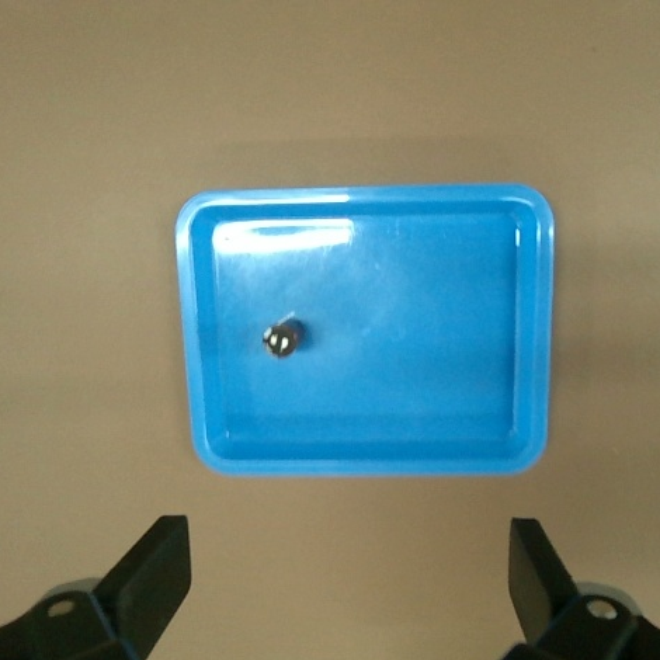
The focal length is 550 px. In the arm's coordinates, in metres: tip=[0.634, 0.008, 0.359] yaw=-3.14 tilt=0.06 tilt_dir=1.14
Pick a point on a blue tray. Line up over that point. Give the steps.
Blue tray: pixel (367, 455)
Where the gripper would land: (382, 355)
Error right in the image ≈ -0.015 m
Error up in the image ≈ -0.096 m
Image right, in the arm's axes = (cos(yaw), sin(yaw)) = (cos(-3.14), sin(-3.14)) = (-1.000, -0.002)
Image up, in the arm's axes = (-sin(yaw), cos(yaw)) = (0.002, -1.000)
Move = error right × image right + error up × image up = -0.015 × (-1.000, -0.002) + (-0.096) × (0.002, -1.000) = (0.015, 0.096) m
Goal = tip + move = (0.634, 0.008) + (0.015, 0.096) = (0.649, 0.104) m
Distance to move = √(0.015² + 0.096²) = 0.097 m
Lined up before moving (within 0.02 m)? 0.097 ≥ 0.02, so no
